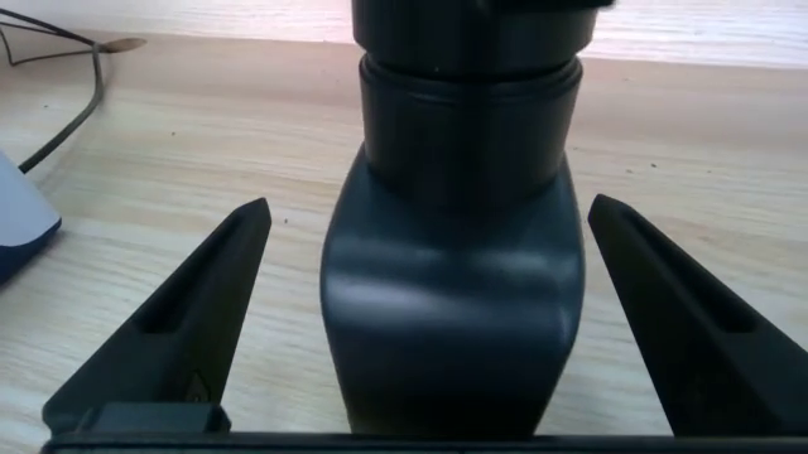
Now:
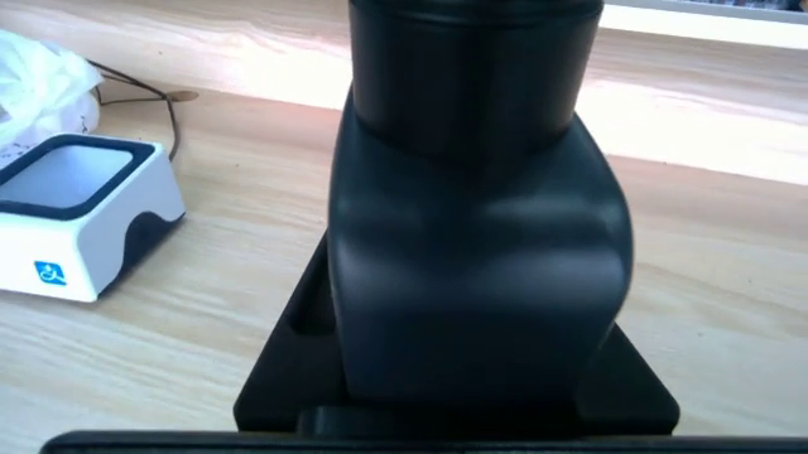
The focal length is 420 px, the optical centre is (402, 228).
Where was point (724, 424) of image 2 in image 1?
out of view
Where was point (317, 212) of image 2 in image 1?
[282, 202]
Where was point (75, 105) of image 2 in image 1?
out of view
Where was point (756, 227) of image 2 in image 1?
out of view
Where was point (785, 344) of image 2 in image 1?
out of view
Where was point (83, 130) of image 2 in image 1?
out of view
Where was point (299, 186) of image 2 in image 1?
[260, 158]
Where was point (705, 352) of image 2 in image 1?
out of view
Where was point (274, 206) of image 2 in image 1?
[215, 196]
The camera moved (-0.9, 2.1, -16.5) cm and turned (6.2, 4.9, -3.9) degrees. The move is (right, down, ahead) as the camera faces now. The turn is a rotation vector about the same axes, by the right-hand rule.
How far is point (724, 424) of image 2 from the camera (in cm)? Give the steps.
Same point in image 1: out of view, so can't triangulate
Depth ≈ 25.7 cm
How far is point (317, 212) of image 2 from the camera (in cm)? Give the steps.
Same point in image 1: (282, 202)
Lens distortion: small
Without the rotation = (282, 202) rotated by (-6.2, -4.9, 3.9) degrees = (243, 238)
Parallax in x = 243 - 317 = -74 px
Pixels from centre = 243 - 402 = -159 px
Depth = (focal length * move right - pixels from centre * move ahead) / parallax = (420 * (-0.9) - (-159) * (-16.5)) / (-74) = (-378 - 2623.5) / (-74) = -3001.5 / (-74) = 40.6 cm
